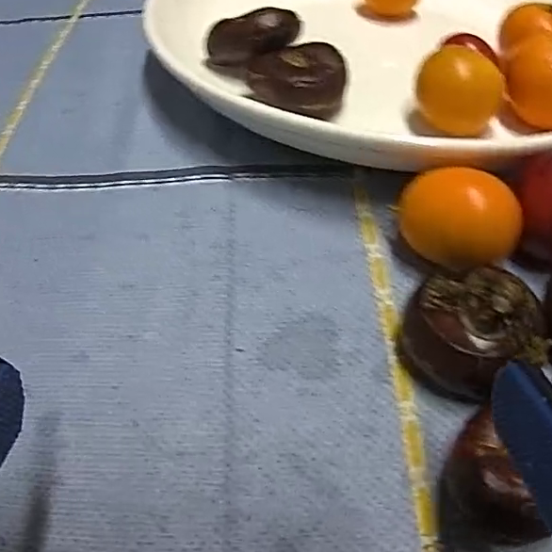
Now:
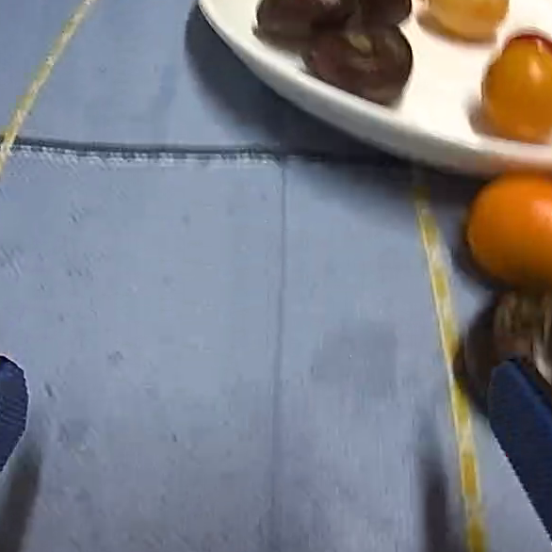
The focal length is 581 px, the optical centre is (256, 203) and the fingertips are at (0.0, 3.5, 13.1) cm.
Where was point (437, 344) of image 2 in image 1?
[377, 327]
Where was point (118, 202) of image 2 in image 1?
[83, 225]
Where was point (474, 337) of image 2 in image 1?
[408, 318]
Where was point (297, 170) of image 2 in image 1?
[245, 184]
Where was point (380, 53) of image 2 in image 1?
[316, 69]
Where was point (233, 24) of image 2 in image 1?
[180, 57]
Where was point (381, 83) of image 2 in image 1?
[318, 96]
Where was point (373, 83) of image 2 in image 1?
[311, 97]
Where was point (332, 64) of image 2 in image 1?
[273, 84]
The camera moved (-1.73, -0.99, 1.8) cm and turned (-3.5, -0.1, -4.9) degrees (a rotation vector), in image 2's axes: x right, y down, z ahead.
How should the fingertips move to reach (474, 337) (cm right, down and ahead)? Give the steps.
Match in image 1: (408, 318)
Lens distortion: too large to triangulate
Depth ≈ 14.9 cm
Right of the camera ≈ 6.0 cm
Down from the camera ≈ 3.7 cm
From the fingertips = (right, down, depth) - fingertips = (6.0, 3.7, 14.9) - (0.0, 3.5, 13.1) = (6.0, 0.2, 1.8) cm
Would closing now pinch that exact spot? no
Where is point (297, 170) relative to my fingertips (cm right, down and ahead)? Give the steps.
Match in image 1: (245, 184)
Lens distortion: small
With the camera's turn undone = (245, 184) rotated by (3.5, 0.1, 4.9) degrees = (249, 148)
Shift in x = 249 - 297 = -48 px
Pixels from centre = 249 - 256 = -7 px
Depth = (focal length · move right - pixels from centre · move ahead) / shift = (581 · (-1.73) - (-7) · 1.8) / (-48) = (-1005.13 - (-12.6)) / (-48) = -992.53 / (-48) = 20.7 cm
Right of the camera = (x - centre x) · depth / focal length = (297 - 256) · 20.7 / 581 = 1.5 cm
Down from the camera = (y - centre y) · depth / focal length = (170 - 203) · 20.7 / 581 = -1.2 cm
From the fingertips = (right, down, depth) - fingertips = (1.5, -1.2, 20.7) - (0.0, 3.5, 13.1) = (1.5, -4.7, 7.6) cm
Would closing now pinch that exact spot? no
